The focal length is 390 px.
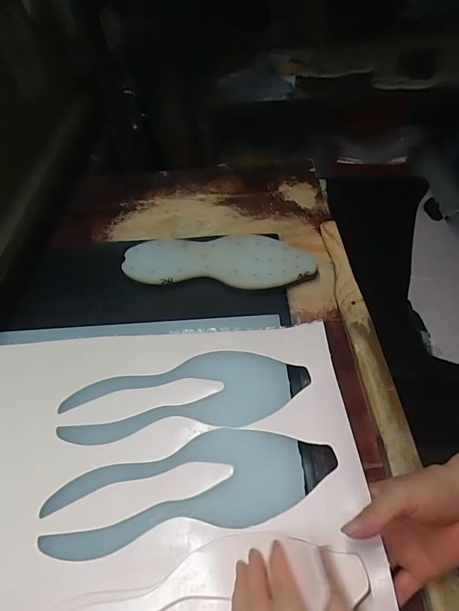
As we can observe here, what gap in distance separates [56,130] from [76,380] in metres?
0.537

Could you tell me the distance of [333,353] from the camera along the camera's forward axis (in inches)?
19.34

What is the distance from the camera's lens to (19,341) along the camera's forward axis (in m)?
0.507

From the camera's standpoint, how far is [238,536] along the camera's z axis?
1.122 ft

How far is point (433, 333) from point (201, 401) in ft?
2.619

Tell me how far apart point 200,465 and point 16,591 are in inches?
7.16

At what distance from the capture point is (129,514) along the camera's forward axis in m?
0.367

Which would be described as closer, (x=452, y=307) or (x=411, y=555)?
(x=411, y=555)

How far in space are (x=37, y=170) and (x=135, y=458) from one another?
21.68 inches

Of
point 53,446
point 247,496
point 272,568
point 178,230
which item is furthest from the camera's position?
point 178,230

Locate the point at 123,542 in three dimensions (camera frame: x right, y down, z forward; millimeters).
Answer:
(-96, 214, 353)

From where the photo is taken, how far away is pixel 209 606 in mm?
318

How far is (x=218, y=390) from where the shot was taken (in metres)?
0.445

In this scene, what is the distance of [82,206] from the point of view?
0.725 m

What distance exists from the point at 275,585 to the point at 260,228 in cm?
50.5

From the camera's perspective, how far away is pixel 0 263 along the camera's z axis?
0.533m

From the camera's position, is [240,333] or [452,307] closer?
[240,333]

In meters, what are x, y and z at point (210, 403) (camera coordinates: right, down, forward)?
(-0.022, 0.110, 0.437)

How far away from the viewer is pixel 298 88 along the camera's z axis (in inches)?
53.34

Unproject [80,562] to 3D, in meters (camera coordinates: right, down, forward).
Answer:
(-0.131, 0.227, 0.344)

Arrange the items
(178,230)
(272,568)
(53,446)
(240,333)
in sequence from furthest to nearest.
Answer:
(178,230) > (240,333) > (53,446) > (272,568)

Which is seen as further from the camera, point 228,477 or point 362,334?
point 362,334

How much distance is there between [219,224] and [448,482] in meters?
0.506
